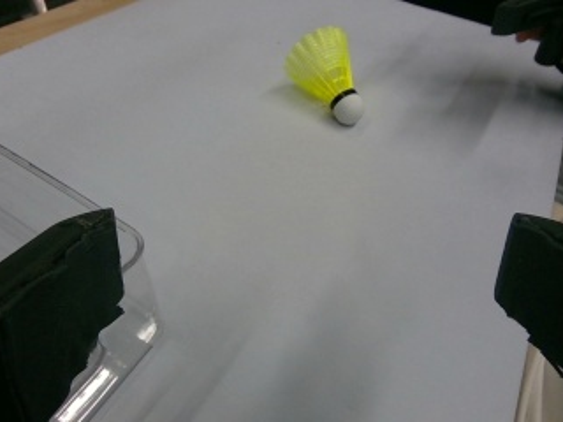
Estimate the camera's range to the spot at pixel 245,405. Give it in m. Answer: 0.188 meters
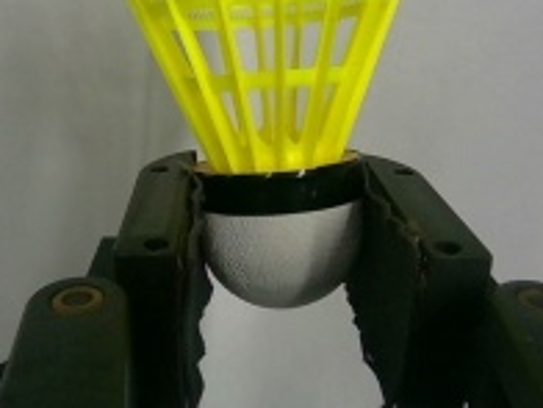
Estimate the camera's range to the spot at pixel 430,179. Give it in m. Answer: 0.180 meters
